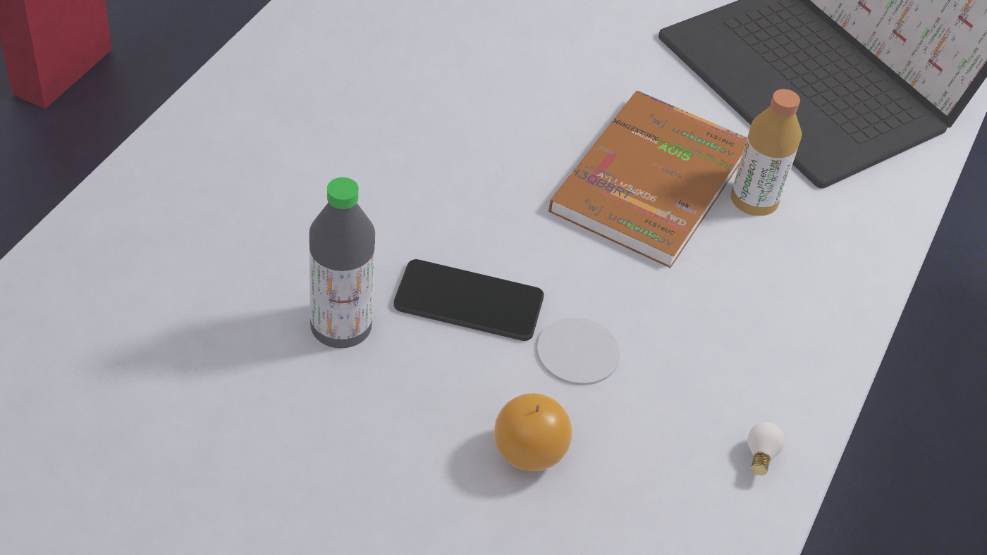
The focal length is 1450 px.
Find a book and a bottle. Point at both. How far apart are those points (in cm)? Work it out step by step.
Book: at (650, 178), depth ≈ 168.7 cm
Bottle: at (768, 156), depth ≈ 162.1 cm
Gap across the image ≈ 12.6 cm
Depth gap = 168.7 - 162.1 = 6.6 cm
Total distance = √(gap across the image² + depth gap²) = √(12.6² + 6.6²) = 14.2 cm
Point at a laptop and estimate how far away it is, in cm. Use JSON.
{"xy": [842, 70], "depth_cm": 186.2}
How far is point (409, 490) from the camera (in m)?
1.400
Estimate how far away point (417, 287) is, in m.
1.561
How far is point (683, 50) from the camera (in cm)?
186.1
